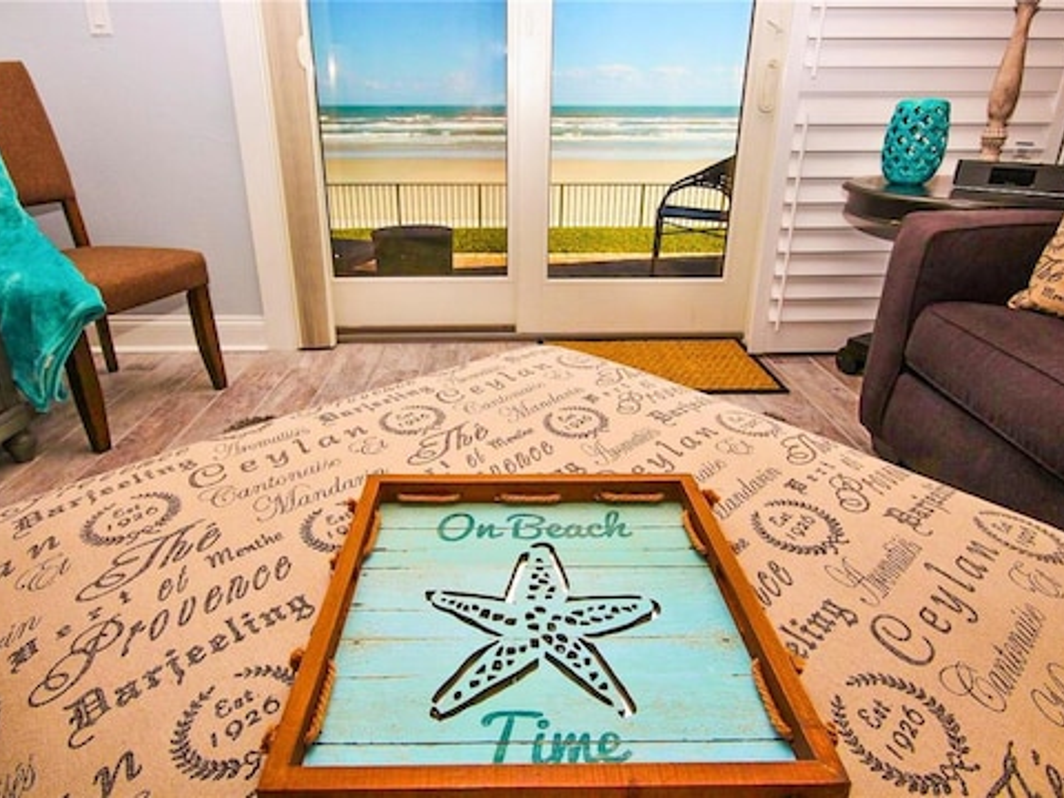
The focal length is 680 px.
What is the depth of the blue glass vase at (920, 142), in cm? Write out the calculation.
Edge pixels: (915, 97), (915, 188)
Real size ≈ 25.3 cm
Size in the image = 188 - 97 = 91 px
Depth = focal length · real size / size in the image = 680 · 25.3 / 91 = 189.1 cm
